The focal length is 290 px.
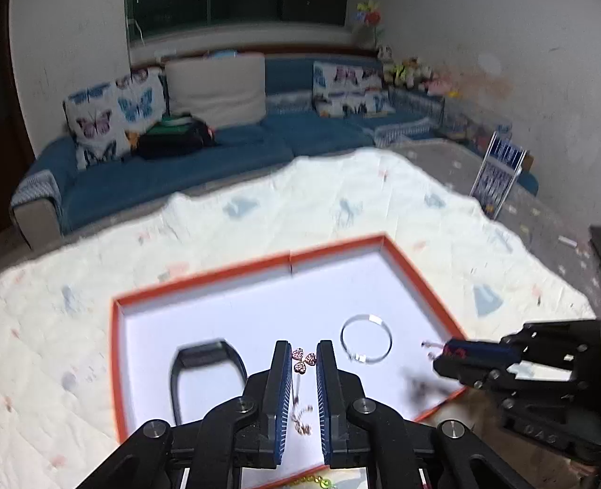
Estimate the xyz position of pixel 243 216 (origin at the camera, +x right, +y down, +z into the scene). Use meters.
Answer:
(-0.075, -0.037, 0.378)

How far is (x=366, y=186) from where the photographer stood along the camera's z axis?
0.445 m

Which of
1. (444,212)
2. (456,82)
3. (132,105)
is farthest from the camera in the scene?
(456,82)

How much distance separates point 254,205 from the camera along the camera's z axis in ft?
1.300

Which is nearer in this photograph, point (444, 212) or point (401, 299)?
point (401, 299)

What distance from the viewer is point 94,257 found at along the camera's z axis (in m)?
0.315

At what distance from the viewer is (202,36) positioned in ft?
5.918

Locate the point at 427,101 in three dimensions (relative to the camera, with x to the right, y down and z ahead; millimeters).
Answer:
(900, -1057, 1768)

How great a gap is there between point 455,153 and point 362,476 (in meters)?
0.713

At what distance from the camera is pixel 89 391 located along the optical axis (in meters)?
0.189

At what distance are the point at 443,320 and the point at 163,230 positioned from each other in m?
0.349

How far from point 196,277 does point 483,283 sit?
326 millimetres

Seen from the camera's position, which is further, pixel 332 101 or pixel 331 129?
pixel 332 101

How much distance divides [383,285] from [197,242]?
0.734ft

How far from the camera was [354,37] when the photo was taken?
7.791 ft

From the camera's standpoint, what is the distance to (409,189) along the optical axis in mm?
448

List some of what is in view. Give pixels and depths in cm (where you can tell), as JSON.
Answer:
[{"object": "black wristband", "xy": [207, 371], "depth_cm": 21.9}, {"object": "thin chain necklace", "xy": [304, 361]}, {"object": "silver hoop", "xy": [366, 338]}, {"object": "orange-rimmed tray", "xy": [254, 265], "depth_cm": 28.2}]

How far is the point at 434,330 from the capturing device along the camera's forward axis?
0.261m
